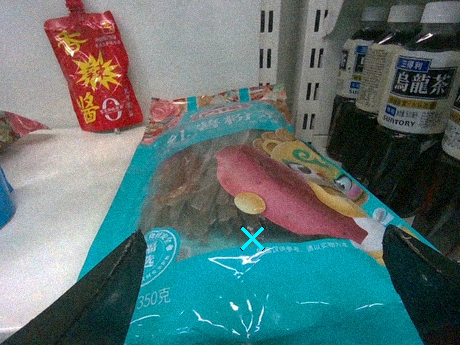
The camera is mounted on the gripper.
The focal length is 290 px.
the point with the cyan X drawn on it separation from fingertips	6 centimeters
